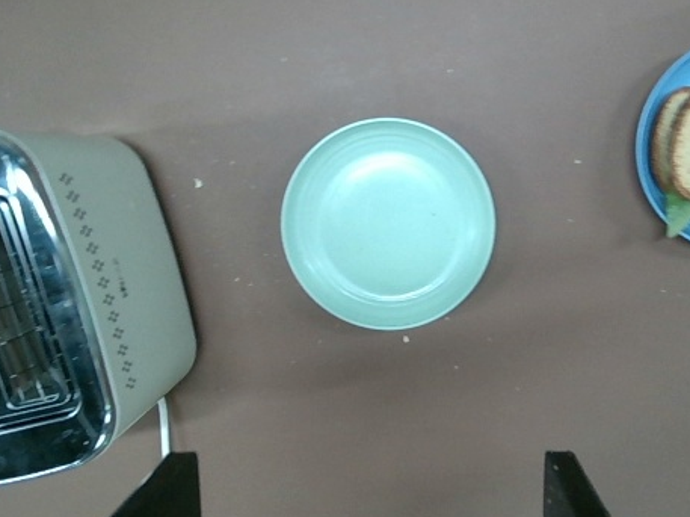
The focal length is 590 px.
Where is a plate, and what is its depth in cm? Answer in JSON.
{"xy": [387, 204], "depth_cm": 56.2}
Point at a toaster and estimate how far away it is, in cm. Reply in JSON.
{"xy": [59, 333], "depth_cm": 40.2}
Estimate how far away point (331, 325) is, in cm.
58.7
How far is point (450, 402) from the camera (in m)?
0.597
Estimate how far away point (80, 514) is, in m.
0.617
